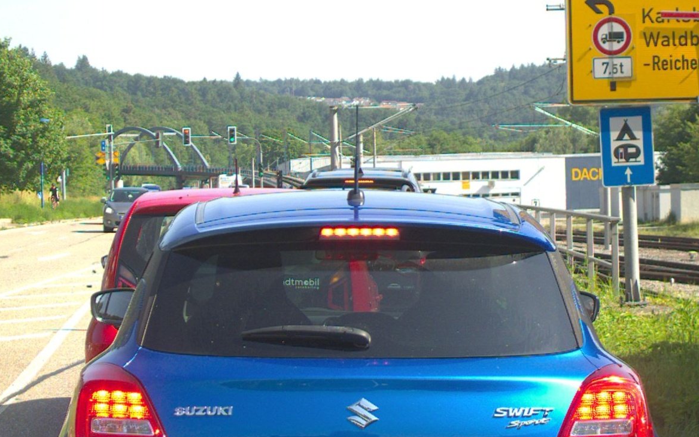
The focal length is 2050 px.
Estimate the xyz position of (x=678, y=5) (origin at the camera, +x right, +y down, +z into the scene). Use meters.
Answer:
(3.07, -1.98, 19.25)

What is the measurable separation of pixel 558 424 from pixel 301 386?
0.67m

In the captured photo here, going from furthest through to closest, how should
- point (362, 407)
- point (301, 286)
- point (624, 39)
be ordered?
point (624, 39), point (301, 286), point (362, 407)

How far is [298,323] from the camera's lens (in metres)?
6.55

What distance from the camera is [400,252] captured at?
220 inches

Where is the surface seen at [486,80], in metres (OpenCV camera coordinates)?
(1.29, -1.29, 19.37)

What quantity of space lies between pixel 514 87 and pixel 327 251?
14190mm

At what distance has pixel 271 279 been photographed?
21.0ft

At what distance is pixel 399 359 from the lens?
17.3ft

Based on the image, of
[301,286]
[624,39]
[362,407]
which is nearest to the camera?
[362,407]

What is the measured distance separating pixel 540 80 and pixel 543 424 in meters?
14.1

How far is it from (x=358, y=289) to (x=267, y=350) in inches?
12.2

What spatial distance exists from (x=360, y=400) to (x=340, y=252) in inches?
18.7

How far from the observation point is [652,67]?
1925 cm

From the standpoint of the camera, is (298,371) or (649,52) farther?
(649,52)

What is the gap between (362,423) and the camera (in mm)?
5254

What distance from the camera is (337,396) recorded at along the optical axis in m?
5.23

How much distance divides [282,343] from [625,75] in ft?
46.8

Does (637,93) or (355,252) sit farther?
(637,93)

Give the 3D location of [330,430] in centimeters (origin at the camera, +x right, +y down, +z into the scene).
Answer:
(-5, 54, 526)

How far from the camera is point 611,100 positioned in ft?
63.2

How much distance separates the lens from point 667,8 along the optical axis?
1926 centimetres
